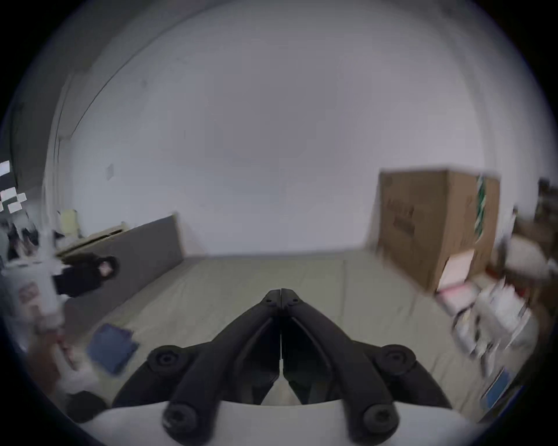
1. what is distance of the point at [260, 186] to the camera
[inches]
41.9 in.
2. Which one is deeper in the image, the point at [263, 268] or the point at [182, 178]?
The point at [182, 178].
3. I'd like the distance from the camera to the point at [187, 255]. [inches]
49.3 in.
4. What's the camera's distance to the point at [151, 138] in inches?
42.5 in.
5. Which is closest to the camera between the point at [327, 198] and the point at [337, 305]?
The point at [337, 305].
